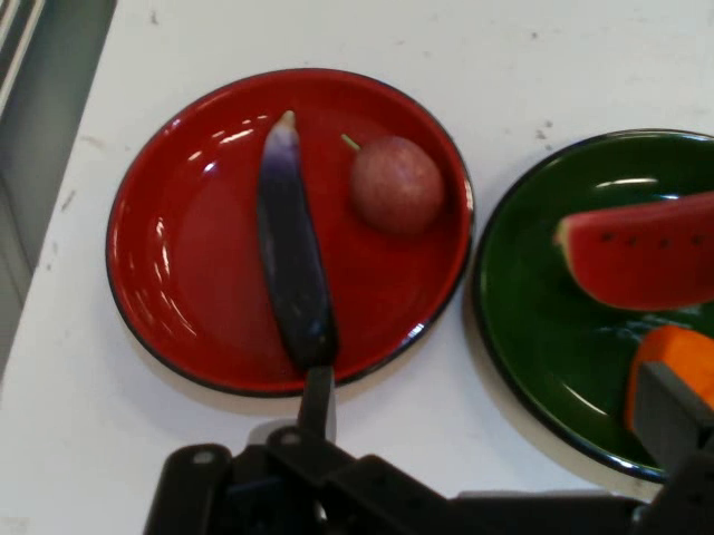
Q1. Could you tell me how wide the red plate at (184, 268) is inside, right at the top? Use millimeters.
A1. ~231 millimetres.

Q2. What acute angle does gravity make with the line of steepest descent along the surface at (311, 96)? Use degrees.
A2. ~28 degrees.

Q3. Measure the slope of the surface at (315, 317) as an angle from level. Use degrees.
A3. ~23 degrees.

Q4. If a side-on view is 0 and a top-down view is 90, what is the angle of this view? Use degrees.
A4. ~62 degrees.

